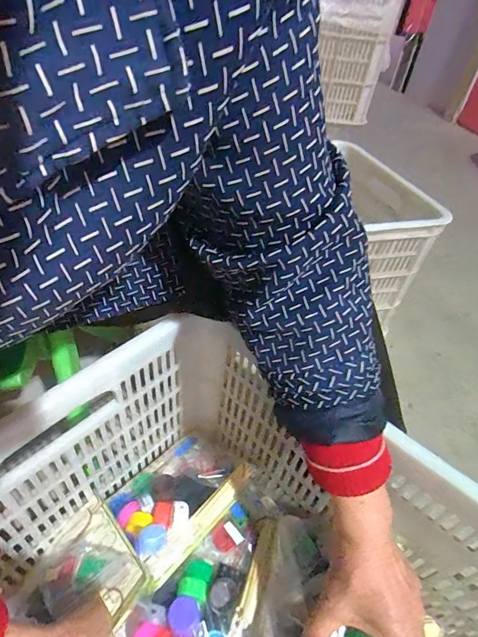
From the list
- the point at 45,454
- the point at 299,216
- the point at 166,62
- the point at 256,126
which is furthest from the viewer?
the point at 45,454

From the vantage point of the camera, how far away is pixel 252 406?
0.482 meters

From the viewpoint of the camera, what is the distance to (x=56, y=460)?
0.381m

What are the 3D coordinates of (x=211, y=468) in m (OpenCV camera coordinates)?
(-0.037, 0.206, 0.510)

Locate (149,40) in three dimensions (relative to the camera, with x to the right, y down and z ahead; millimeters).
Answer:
(-31, -98, 131)

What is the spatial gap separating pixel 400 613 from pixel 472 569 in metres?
0.099

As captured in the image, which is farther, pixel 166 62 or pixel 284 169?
pixel 284 169

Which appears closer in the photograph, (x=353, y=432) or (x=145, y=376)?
(x=353, y=432)

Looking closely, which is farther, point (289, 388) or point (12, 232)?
point (289, 388)

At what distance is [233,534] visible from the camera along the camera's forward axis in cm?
45.0

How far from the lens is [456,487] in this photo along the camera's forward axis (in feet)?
1.040

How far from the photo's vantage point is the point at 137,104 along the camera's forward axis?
0.138 metres

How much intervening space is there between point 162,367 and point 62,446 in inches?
5.16

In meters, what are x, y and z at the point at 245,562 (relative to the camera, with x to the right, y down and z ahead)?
(0.008, 0.290, 0.441)

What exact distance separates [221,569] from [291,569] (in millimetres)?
86

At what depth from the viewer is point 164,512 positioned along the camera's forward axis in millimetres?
449

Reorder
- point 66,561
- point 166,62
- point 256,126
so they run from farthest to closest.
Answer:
point 66,561 > point 256,126 > point 166,62

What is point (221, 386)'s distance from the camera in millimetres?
513

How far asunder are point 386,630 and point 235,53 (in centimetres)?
41.4

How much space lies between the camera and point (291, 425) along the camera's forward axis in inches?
12.48

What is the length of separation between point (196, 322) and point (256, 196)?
0.216 meters

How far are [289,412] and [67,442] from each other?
23.6 cm

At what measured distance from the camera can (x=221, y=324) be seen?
42.1 cm
